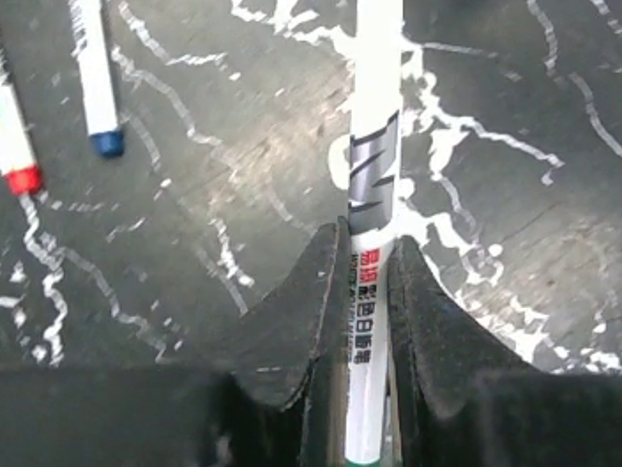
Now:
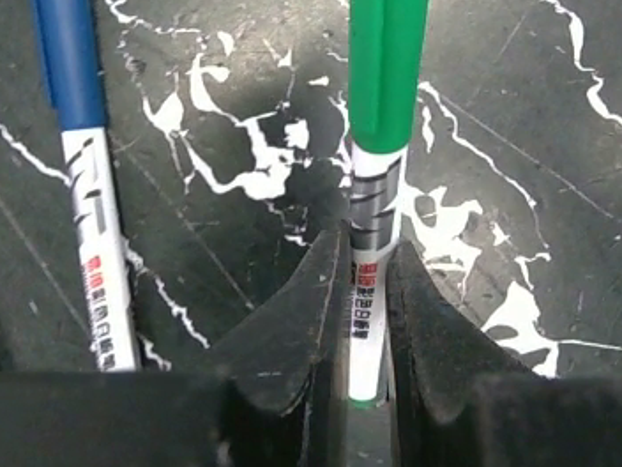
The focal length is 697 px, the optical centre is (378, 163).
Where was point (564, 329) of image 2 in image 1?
[425, 33]
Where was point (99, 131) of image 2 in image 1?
out of view
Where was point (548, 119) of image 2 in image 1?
out of view
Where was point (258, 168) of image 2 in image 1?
out of view
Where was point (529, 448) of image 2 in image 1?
on the gripper
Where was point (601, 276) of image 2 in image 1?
out of view
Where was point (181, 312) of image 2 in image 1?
[140, 25]
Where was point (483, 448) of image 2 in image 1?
on the gripper
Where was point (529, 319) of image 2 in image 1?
[397, 25]
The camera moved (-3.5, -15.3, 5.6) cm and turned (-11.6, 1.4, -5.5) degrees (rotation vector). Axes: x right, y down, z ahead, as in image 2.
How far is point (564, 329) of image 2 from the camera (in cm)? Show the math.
Match in image 1: (425, 33)
Lens distortion: small
Corrected for the turn = (425, 33) rotated by (11.6, -1.4, 5.5) degrees = (430, -116)
Shift in y = -116 - 329 = -445 px
Pixels from centre = -116 - 163 = -279 px
Depth = (focal length * move down - pixels from centre * move ahead) / shift = (697 * (-15.3) - (-279) * 5.6) / (-445) = (-10664.1 - (-1562.4)) / (-445) = -9101.7 / (-445) = 20.5 cm
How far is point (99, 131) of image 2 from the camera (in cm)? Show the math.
Match in image 1: out of view, so can't triangulate
Estimated depth ~ 17.3 cm
